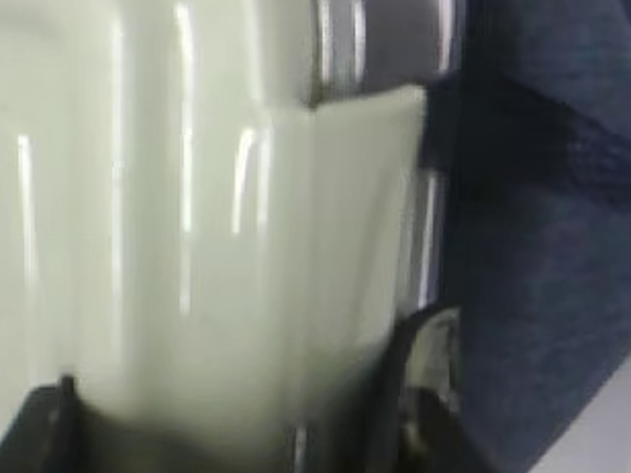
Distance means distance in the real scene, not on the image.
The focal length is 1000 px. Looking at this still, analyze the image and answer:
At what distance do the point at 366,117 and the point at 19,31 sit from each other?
0.041 metres

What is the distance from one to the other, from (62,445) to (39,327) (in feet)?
0.082

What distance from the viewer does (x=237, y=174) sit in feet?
0.306

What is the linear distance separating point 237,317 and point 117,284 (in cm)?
1.4

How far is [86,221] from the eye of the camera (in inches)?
4.08

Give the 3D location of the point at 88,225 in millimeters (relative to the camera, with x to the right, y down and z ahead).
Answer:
(-24, -1, 103)

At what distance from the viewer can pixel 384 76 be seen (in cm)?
10.3

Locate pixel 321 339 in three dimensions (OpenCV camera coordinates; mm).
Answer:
(1, 10, 100)

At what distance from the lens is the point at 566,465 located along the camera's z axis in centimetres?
25.1

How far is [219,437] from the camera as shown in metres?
0.100

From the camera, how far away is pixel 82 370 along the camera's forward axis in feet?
0.358

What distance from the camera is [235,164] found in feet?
0.306

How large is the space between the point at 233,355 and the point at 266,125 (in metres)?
0.023

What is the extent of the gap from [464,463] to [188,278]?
32 millimetres

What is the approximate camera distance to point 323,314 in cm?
9.9

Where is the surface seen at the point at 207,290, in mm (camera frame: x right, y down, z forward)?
(-11, 5, 98)

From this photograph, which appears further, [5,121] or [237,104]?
[5,121]

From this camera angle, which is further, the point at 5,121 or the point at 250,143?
the point at 5,121

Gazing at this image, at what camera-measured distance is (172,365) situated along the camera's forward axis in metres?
0.100
